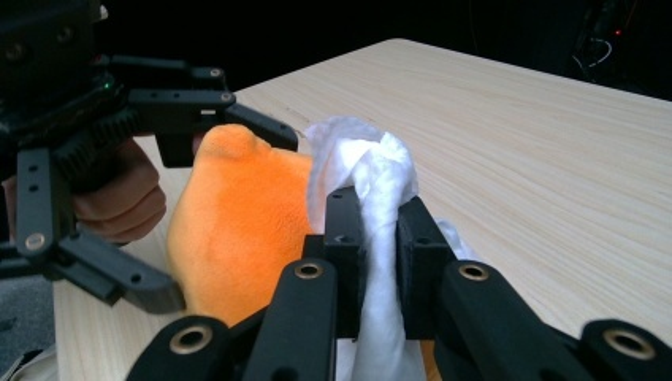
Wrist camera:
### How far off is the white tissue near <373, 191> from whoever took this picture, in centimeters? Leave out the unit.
9.6

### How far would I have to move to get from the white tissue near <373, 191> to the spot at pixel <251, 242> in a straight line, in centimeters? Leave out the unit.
4.0

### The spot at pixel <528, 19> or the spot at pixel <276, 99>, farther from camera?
spot at pixel <528, 19>

